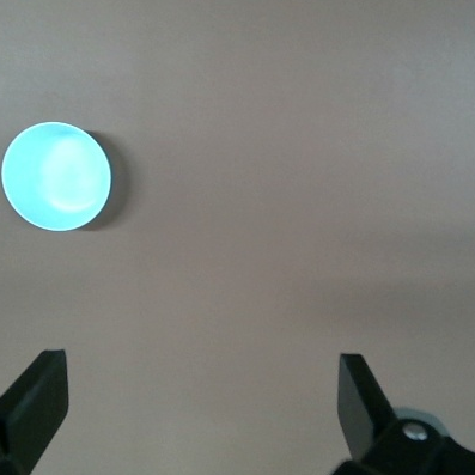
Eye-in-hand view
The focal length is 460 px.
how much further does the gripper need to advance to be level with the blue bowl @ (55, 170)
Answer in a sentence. The approach-axis offset between the TCP and the blue bowl @ (55, 170) is 38.9cm.
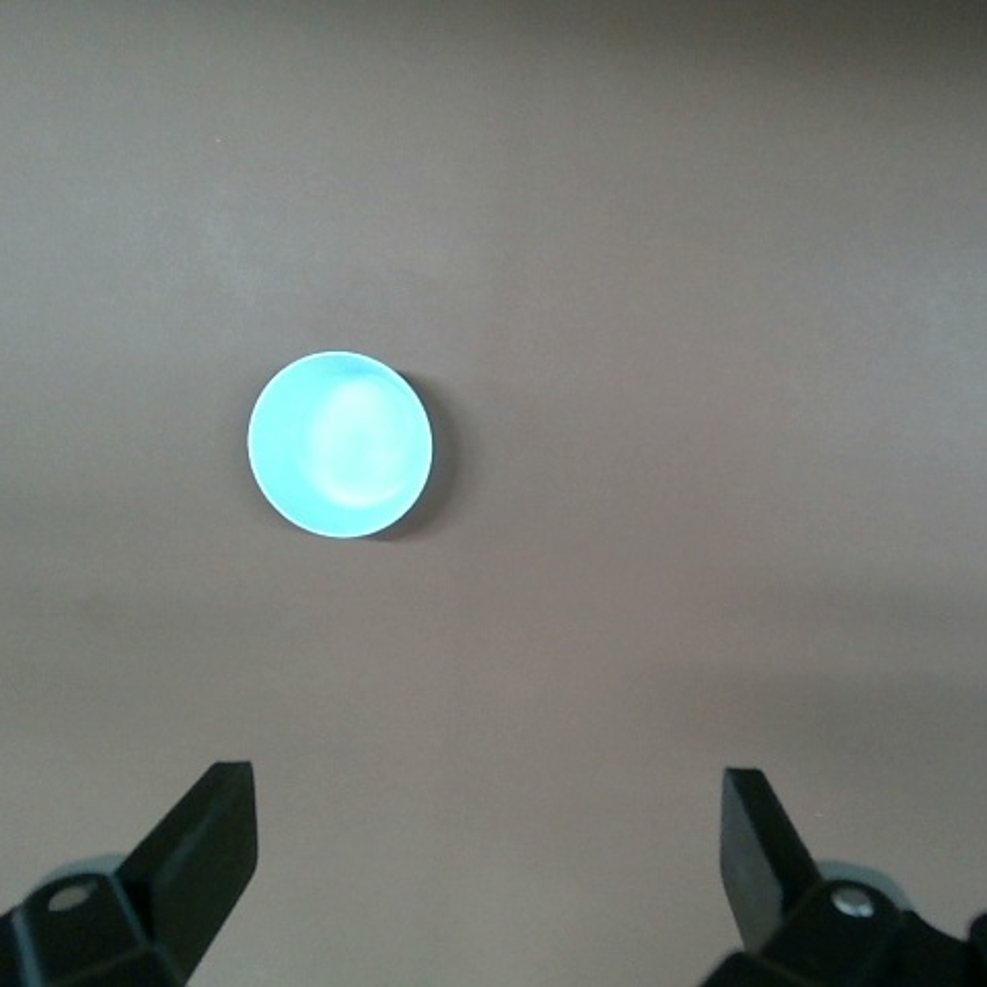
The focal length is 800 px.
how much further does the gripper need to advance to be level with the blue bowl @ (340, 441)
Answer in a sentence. The approach-axis offset between the TCP and the blue bowl @ (340, 441) is 39.6cm.
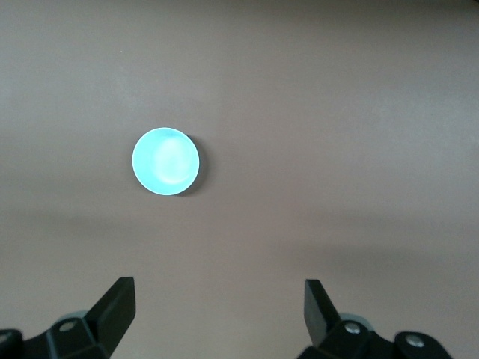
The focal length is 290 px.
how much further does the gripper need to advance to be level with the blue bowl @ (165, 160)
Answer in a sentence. The approach-axis offset between the TCP and the blue bowl @ (165, 160) is 39.6cm.
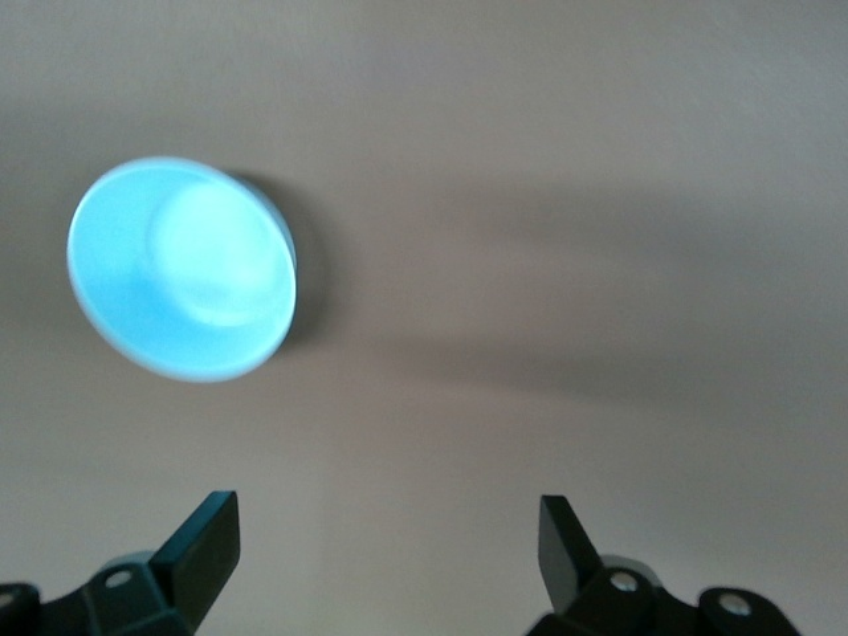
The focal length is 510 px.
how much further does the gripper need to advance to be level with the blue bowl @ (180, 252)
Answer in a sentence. The approach-axis offset between the TCP and the blue bowl @ (180, 252) is 15.6cm.
